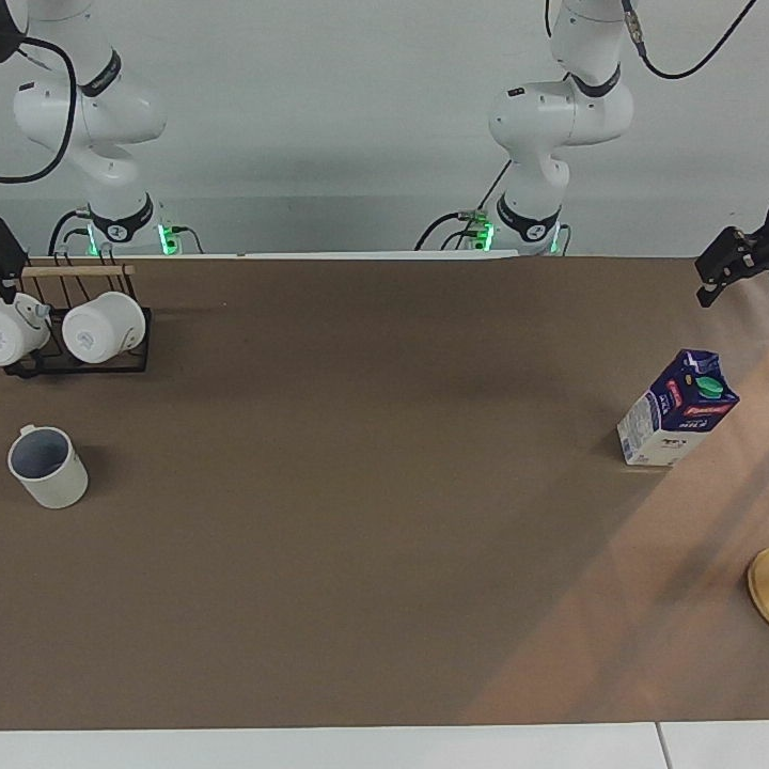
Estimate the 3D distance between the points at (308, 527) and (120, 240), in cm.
71.7
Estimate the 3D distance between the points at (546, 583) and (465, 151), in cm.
127.2
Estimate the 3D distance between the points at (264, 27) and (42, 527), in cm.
119.5
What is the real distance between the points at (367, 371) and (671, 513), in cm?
50.2
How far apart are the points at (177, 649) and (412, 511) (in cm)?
36.7
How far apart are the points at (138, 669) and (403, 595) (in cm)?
34.9
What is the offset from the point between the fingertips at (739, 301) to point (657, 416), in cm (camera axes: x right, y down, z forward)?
-0.4, 13.9, 18.0
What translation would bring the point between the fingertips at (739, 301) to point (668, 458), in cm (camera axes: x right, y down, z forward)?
3.1, 20.3, 21.8
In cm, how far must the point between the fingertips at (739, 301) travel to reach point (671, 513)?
34.9
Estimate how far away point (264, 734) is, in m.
0.78
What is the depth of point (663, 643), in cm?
84.4
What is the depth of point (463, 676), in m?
0.82
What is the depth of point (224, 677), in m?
0.81
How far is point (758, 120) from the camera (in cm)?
175.8
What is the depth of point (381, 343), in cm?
113.4
